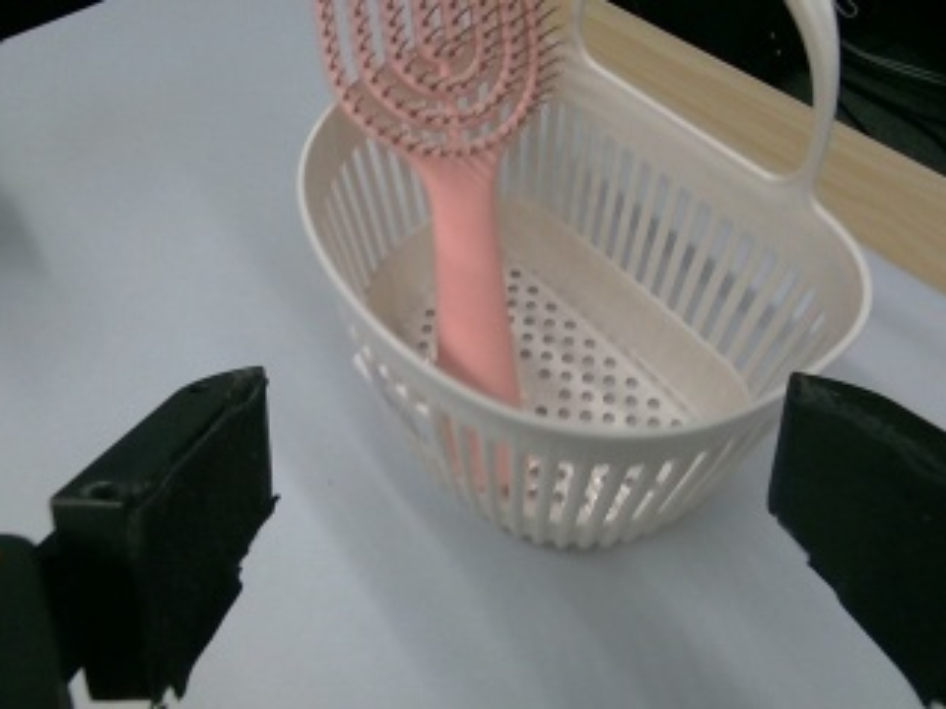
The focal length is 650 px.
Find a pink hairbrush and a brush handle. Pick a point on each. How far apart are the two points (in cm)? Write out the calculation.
Pink hairbrush: pixel (439, 66), depth ≈ 19.7 cm
Brush handle: pixel (459, 181), depth ≈ 19.6 cm
Gap across the image ≈ 3.6 cm
Depth gap = 19.7 - 19.6 = 0.1 cm
Distance = √(gap across the image² + depth gap²) = √(3.6² + 0.1²) = 3.6 cm
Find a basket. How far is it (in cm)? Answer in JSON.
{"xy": [690, 285], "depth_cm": 22.2}
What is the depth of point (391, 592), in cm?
21.6
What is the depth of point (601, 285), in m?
0.260
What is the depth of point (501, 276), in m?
0.205
